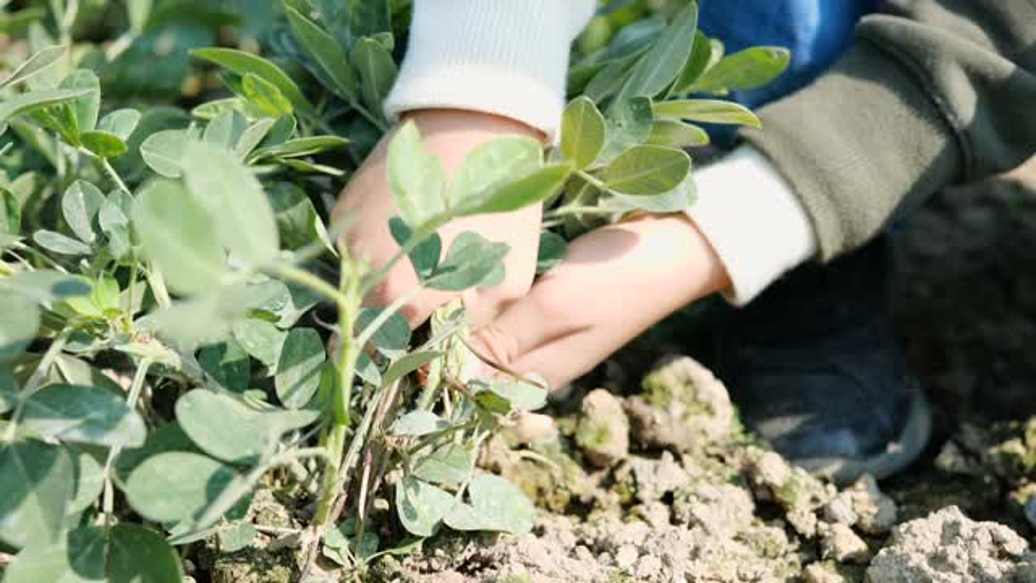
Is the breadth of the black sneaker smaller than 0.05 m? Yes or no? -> No.
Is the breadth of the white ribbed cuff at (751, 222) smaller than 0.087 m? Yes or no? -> Yes.
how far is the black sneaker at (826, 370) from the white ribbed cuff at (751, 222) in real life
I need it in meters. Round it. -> Estimated: 0.13 m.
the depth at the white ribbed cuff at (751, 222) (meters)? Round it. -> It's 0.88 m away.
